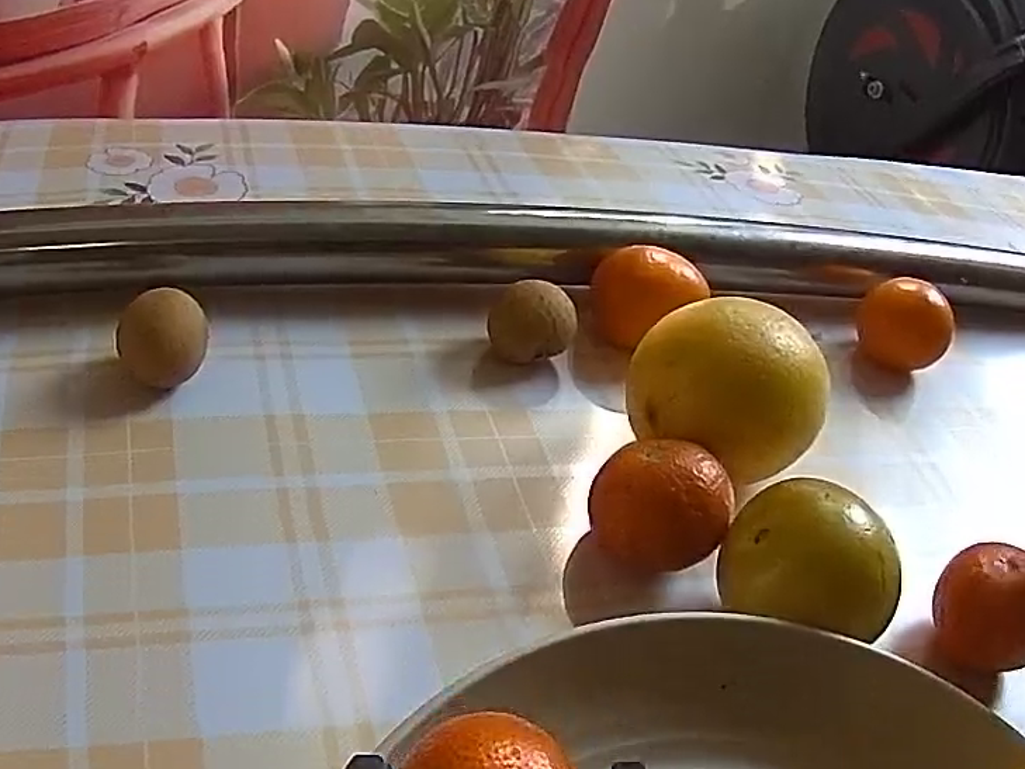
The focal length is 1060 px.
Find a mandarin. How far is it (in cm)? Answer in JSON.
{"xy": [660, 505], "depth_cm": 26.5}
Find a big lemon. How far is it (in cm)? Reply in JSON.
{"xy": [730, 388], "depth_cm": 27.8}
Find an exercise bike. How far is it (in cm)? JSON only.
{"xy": [1004, 34], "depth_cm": 106.5}
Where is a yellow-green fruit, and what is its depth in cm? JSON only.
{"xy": [810, 561], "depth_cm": 24.5}
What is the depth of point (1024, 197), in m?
0.580
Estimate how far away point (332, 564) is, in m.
0.262
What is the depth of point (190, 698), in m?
0.226
